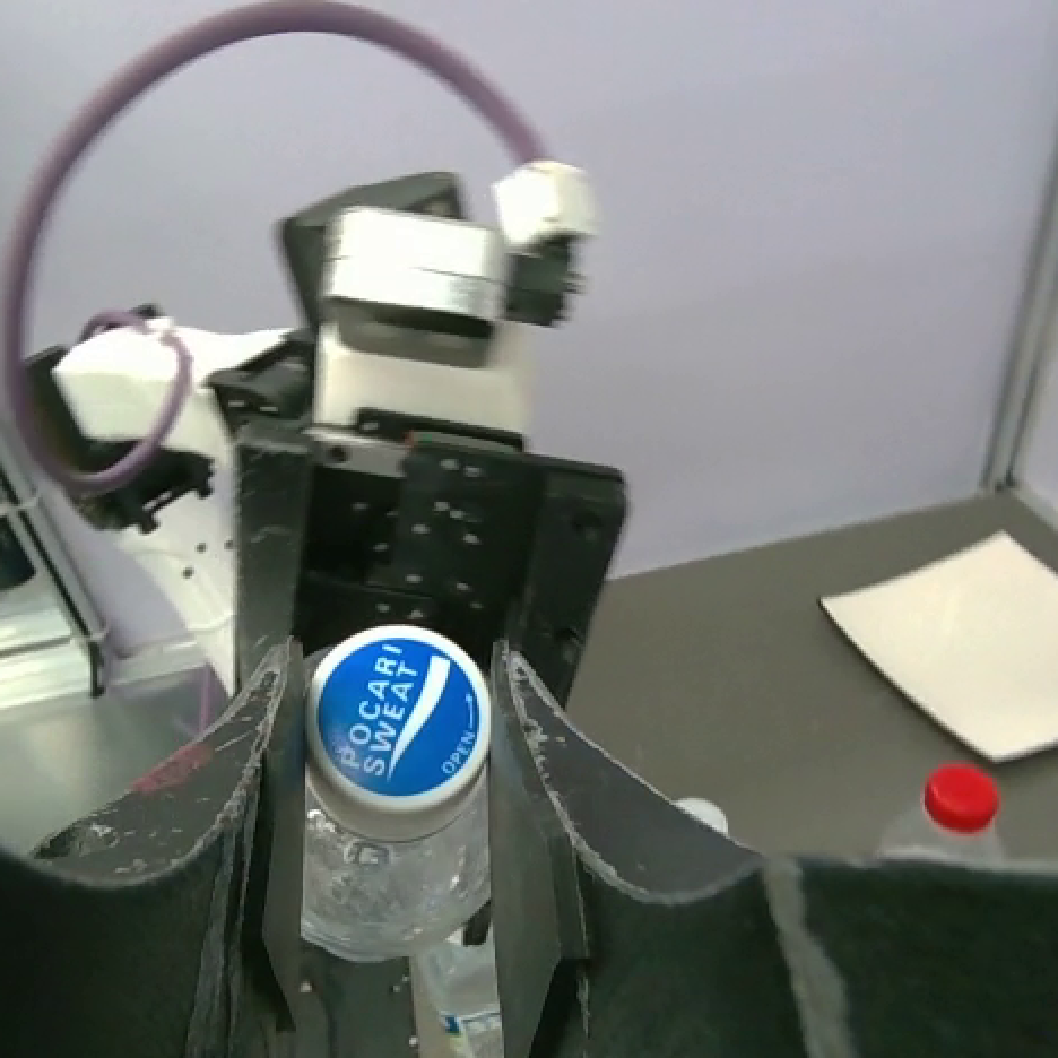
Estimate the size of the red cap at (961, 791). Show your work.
Actual span ~ 3.3 cm
Endpoints: (961, 765), (961, 833)
Span in the image = 833 - 765 = 68 px
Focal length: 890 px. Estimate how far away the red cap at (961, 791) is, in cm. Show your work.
Distance = focal length * actual span / span in the image = 890 * 3.3 / 68 = 43.2 cm
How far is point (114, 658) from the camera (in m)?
0.979
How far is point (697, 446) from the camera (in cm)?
92.6
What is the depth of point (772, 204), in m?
0.788
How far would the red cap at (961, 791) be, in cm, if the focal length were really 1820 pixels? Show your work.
Distance = focal length * actual span / span in the image = 1820 * 3.3 / 68 = 88.3 cm
